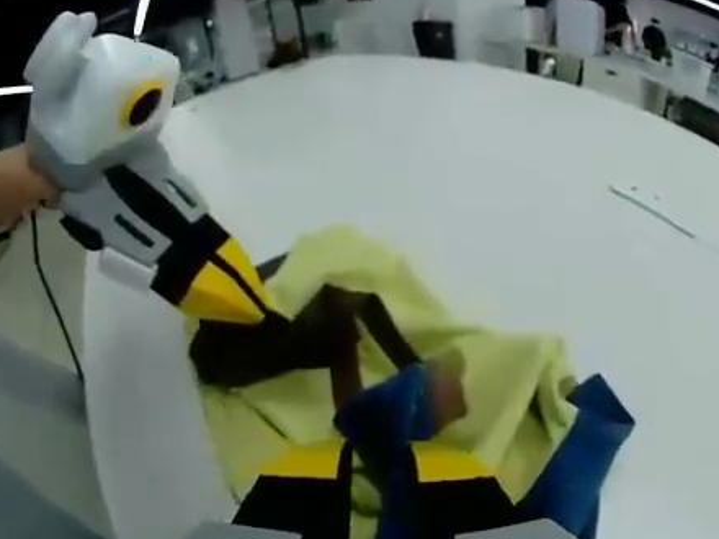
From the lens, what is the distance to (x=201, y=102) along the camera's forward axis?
1250 mm

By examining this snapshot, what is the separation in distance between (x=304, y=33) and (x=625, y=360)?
7467mm

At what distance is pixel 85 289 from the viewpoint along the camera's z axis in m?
0.33

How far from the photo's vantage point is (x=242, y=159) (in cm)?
53.1

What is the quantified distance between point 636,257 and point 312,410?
0.30 meters

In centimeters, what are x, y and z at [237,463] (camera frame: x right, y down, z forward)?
(-7.1, 11.0, 16.8)

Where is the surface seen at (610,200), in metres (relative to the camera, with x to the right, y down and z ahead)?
(0.283, -0.084, 0.313)

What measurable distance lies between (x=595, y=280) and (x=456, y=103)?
0.52m

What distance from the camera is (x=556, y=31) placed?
1.61 meters

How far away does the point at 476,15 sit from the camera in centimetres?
205.2

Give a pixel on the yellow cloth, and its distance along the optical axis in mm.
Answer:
[487,374], 157 mm

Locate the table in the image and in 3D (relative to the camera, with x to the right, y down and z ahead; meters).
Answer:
(515, 177), at (0.180, -0.110, 0.366)

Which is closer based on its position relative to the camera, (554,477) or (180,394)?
(554,477)

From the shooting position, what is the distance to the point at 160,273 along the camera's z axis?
156mm

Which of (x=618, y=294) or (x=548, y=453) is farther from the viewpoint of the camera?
(x=618, y=294)

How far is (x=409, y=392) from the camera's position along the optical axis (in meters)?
0.12

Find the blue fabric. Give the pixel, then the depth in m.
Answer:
(587, 438), 0.121 m

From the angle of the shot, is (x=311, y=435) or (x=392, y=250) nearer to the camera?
(x=311, y=435)

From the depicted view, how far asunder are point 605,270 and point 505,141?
0.936 feet

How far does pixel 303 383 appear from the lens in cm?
19.7
